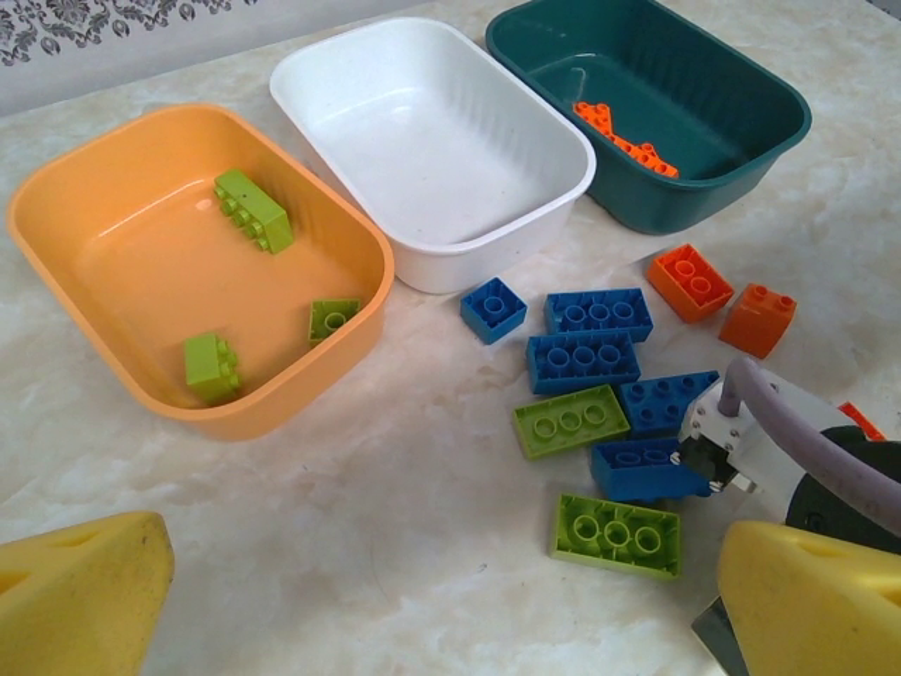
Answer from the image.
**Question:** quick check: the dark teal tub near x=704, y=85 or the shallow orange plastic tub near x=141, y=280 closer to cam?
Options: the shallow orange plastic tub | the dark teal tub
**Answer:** the shallow orange plastic tub

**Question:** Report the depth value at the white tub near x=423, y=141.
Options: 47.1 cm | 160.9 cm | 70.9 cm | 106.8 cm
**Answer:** 47.1 cm

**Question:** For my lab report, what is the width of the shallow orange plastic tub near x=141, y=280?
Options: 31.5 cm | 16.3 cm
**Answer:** 16.3 cm

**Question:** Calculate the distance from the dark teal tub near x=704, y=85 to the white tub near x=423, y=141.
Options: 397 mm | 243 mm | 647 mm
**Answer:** 243 mm

